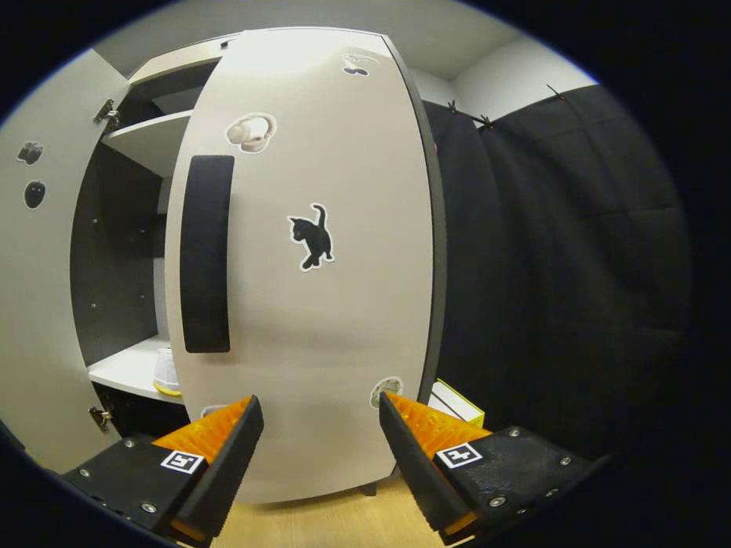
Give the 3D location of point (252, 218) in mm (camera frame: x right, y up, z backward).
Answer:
(-80, 47, -162)

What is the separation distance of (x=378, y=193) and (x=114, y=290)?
0.469 meters

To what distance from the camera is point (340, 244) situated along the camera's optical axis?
19.2cm

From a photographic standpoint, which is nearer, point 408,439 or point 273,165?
point 408,439

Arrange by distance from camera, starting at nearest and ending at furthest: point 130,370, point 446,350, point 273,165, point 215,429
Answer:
point 215,429
point 273,165
point 130,370
point 446,350

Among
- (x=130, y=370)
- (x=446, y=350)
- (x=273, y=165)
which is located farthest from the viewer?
(x=446, y=350)

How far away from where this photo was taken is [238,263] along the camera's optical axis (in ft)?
0.521

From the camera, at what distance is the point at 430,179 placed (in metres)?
0.236

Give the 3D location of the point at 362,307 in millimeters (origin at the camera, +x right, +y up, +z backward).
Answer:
(-2, -31, -201)

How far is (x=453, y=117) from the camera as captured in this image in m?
0.834

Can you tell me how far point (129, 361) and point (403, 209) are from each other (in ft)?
1.562

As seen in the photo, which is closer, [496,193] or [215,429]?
[215,429]

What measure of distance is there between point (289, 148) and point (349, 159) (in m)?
0.052

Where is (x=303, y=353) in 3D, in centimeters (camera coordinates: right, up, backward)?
(-4.6, -7.0, -18.1)

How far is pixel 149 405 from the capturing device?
0.312m

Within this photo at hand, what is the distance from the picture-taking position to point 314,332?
18.4 cm

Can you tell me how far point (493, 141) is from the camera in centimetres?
84.2

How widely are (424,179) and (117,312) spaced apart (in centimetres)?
53.8

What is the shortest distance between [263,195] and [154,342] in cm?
45.9

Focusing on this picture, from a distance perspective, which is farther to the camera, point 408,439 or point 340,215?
point 340,215

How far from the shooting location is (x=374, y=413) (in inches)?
8.33

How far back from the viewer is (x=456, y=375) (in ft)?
2.537

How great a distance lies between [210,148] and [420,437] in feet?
0.823
